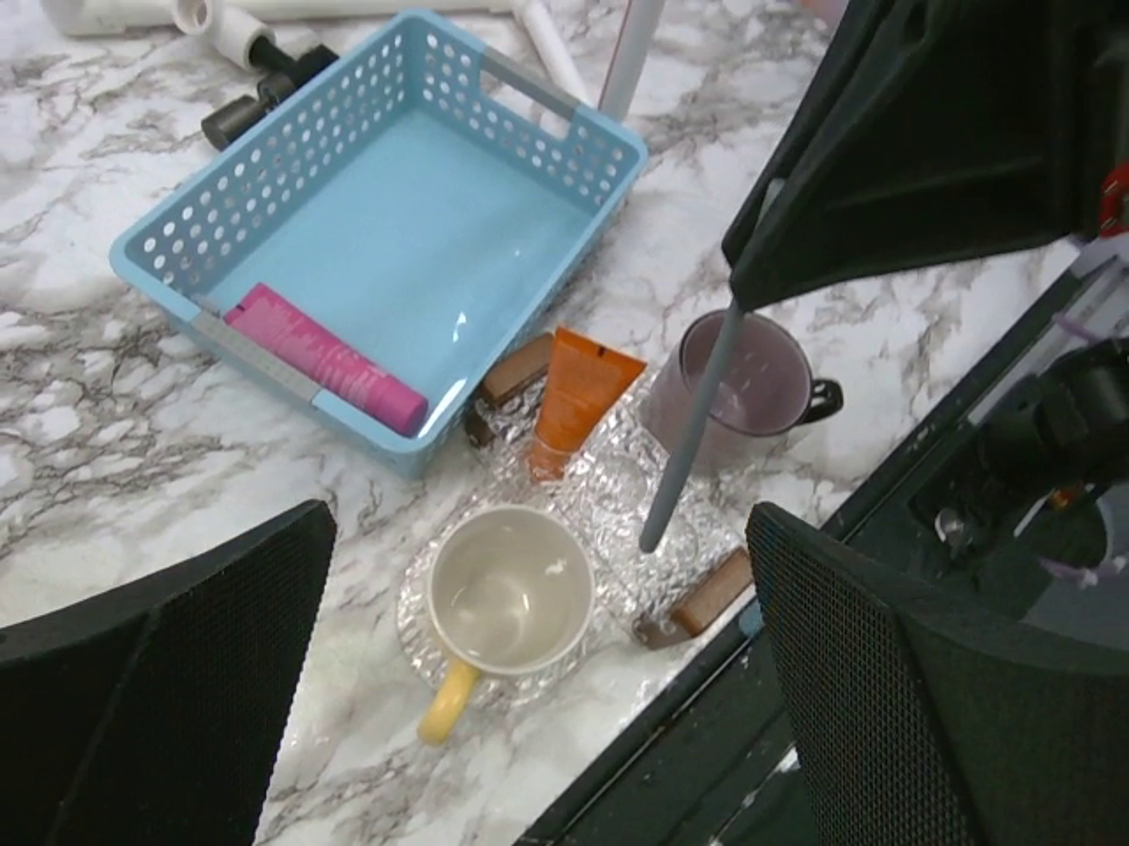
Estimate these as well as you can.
Which lies at the greater depth: the pink tube near (265, 316) or the tray near (413, 212)?
=> That's the tray.
To pick up the tray near (413, 212), how wide is it across?
=> My estimate is 21.3 cm.
So how far is the tray near (413, 212) from the pink tube near (265, 316)?
=> Close to 14.2 cm.
